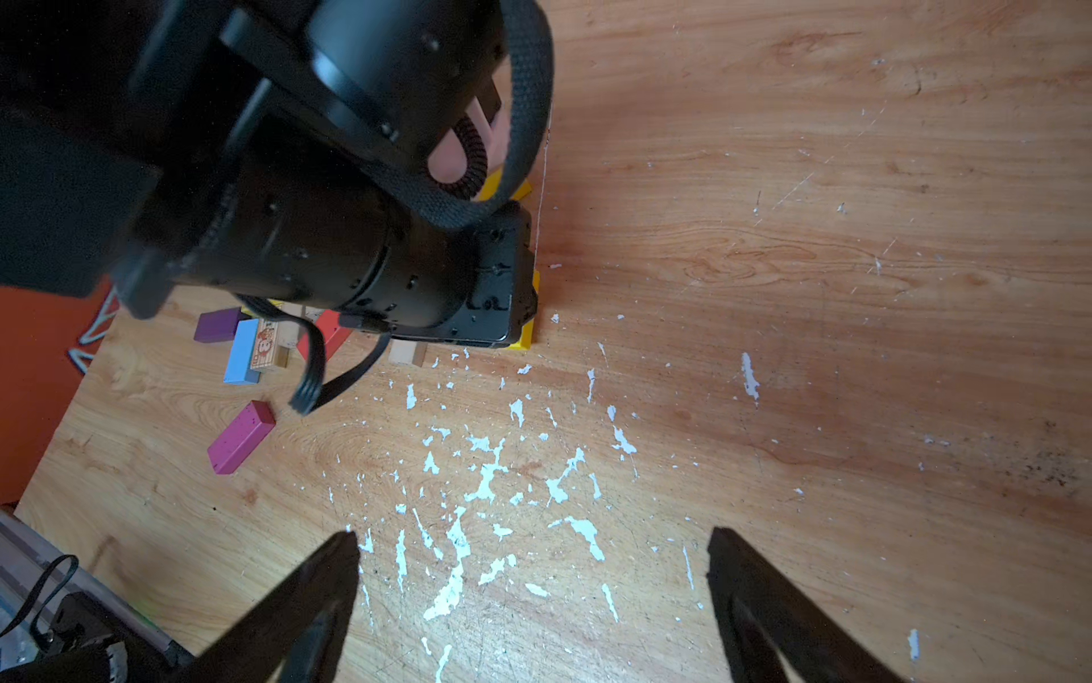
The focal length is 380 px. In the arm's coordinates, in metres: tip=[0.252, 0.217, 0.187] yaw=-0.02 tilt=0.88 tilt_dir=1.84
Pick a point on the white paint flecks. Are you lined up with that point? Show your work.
White paint flecks: at (484, 480)
Spot straight below the gripper: (624, 516)
Offset right in the image ≈ -0.099 m
Offset up in the image ≈ 0.021 m
Image right, in the arm's axes = (cos(yaw), sin(yaw)) = (cos(-0.02), sin(-0.02)) = (1.000, -0.020)
Image up, in the arm's axes = (-sin(yaw), cos(yaw)) = (0.020, 1.000)
Move = offset right × image right + offset up × image up = -0.099 × (1.000, -0.020) + 0.021 × (0.020, 1.000) = (-0.099, 0.023) m
Goal = tip + move = (0.252, 0.217) + (-0.099, 0.023) = (0.153, 0.240) m
Distance to move = √((-0.099)² + 0.023²) = 0.102 m
Lined up (within 0.02 m)? 0.102 ≥ 0.02, so no
